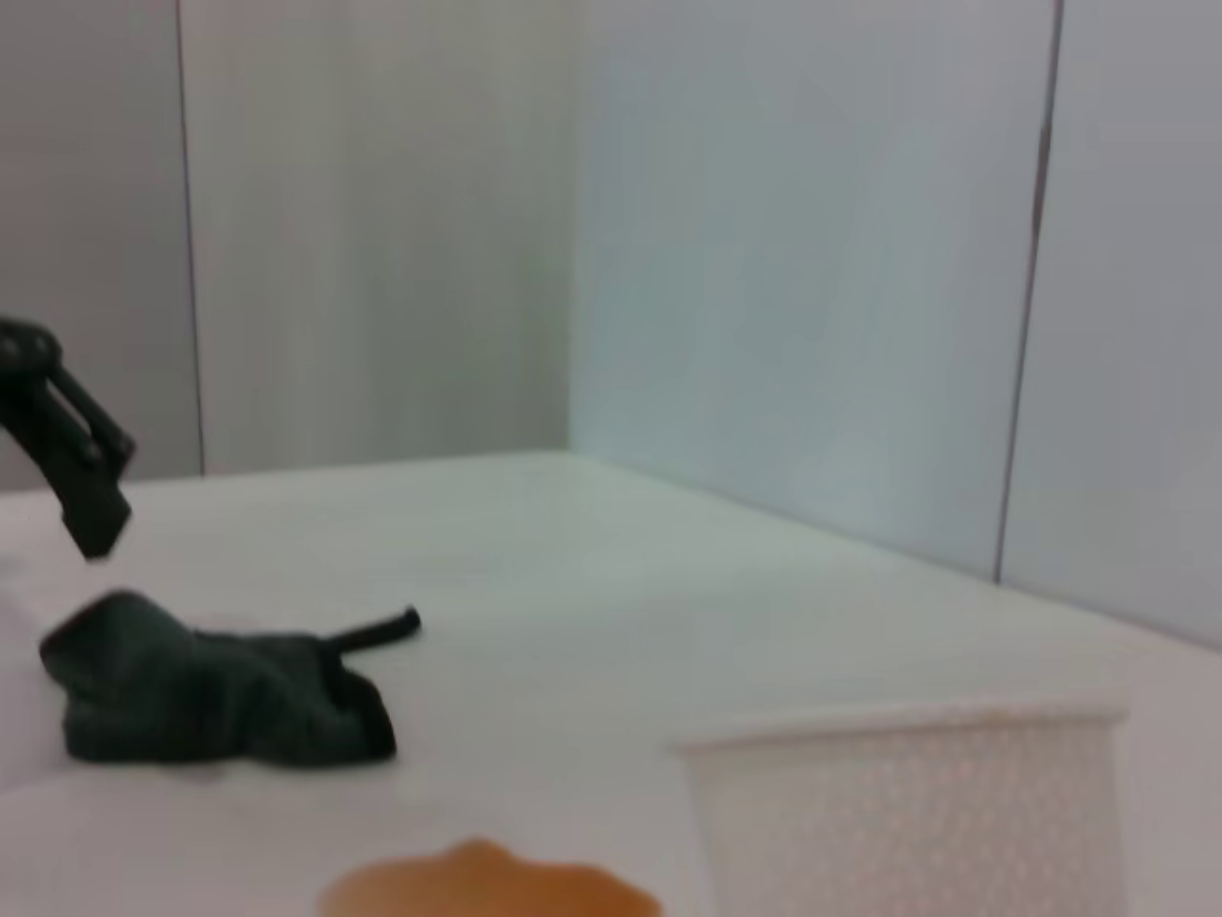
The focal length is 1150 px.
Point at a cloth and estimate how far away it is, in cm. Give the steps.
Position in the image: (163, 692)
Endpoints: (49, 675), (372, 684)
Span in the image = √((372 − 49)² + (684 − 675)²) = 323 px
Real span ≈ 10.8 cm
Distance = focal length × real span ÷ span in the image = 1150 × 10.8 ÷ 323 = 38.5 cm
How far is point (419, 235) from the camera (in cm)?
124.1
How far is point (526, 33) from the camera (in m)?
1.078
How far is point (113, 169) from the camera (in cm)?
155.8
